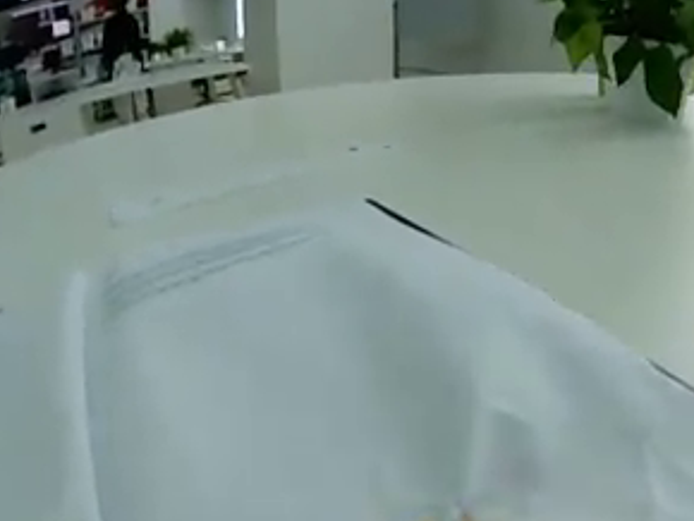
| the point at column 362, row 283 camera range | 8.7 in. |
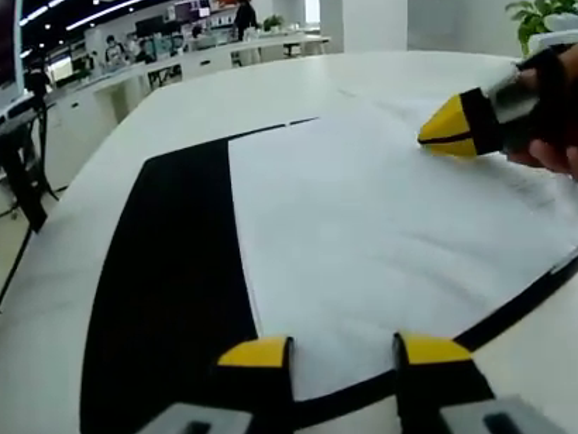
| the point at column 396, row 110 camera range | 12.7 in. |
